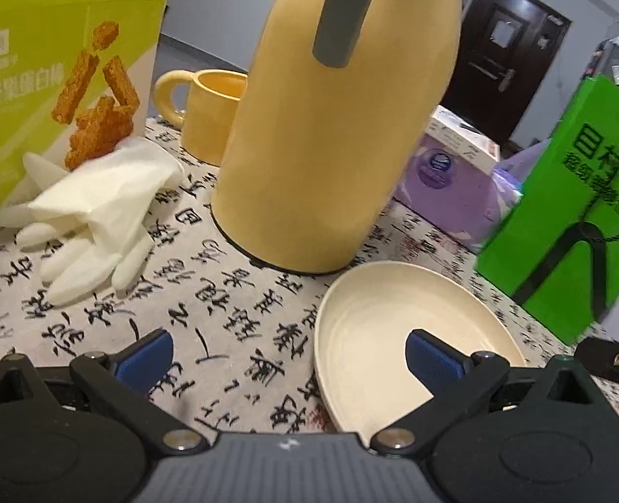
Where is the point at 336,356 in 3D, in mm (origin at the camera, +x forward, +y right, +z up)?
(247, 19, -73)

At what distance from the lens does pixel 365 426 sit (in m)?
0.214

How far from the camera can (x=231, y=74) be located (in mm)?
383

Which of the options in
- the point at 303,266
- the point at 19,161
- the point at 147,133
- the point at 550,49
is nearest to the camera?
the point at 19,161

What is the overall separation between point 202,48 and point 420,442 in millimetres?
3624

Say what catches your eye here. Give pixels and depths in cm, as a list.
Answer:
- yellow-green snack box (32,83): 17.2 cm
- bench cloth (213,309): 23.9 cm

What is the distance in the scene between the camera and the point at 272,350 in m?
0.233

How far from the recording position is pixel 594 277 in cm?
33.2

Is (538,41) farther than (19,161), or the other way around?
(538,41)

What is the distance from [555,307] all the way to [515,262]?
81 mm

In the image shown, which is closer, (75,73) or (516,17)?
(75,73)

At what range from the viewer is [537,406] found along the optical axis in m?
0.064

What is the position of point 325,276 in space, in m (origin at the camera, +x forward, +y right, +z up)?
(0.308, 0.014, -0.021)

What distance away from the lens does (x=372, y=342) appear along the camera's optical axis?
0.880 feet

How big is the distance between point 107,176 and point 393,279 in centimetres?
24.5

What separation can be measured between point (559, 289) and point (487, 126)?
4.515 m

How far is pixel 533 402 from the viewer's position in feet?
0.224

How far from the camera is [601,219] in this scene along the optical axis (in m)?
0.307
